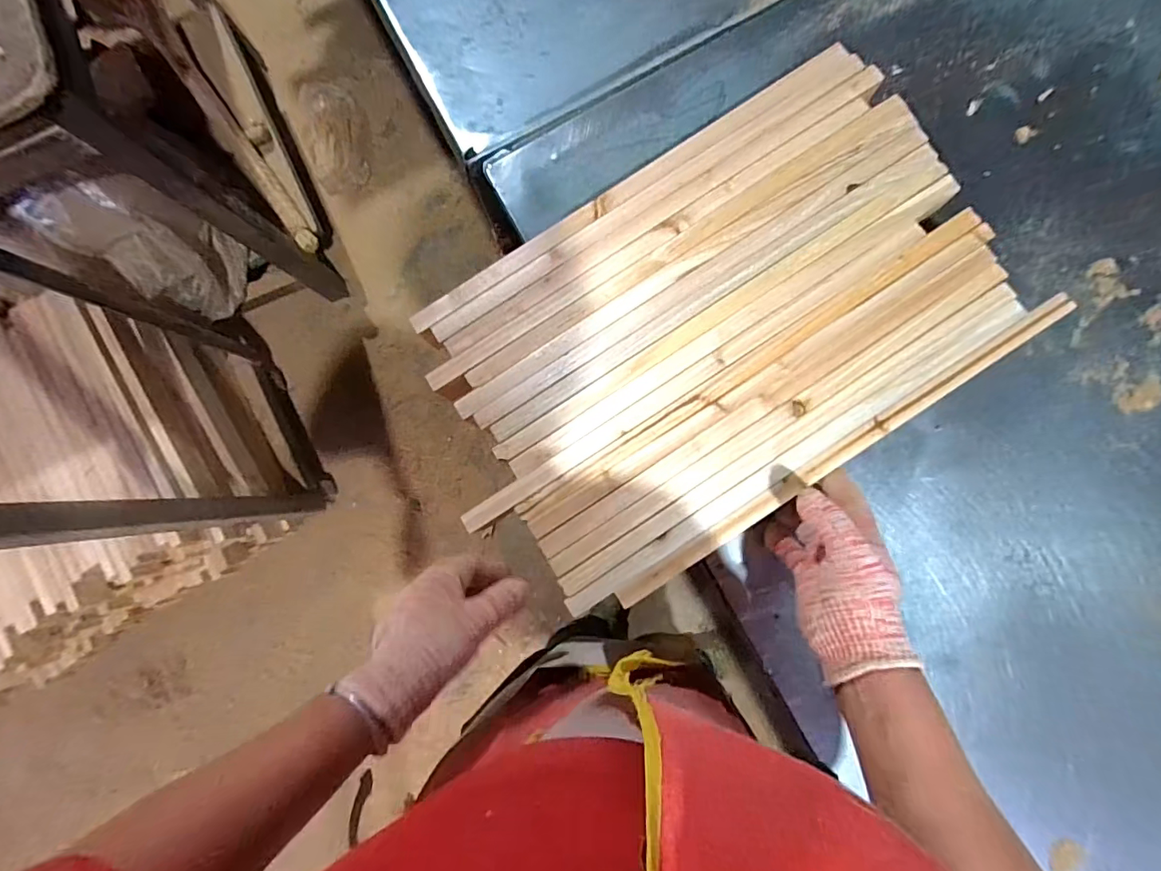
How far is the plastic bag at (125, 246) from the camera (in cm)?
96.4
